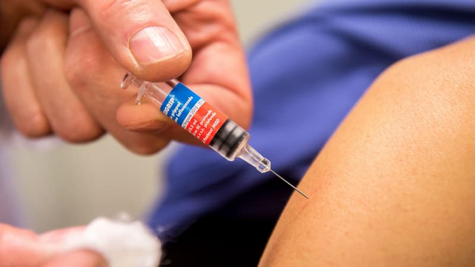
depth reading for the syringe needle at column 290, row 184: 195mm.
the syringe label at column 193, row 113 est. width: 9mm.
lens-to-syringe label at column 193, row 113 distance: 190mm.
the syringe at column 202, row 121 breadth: 9mm.
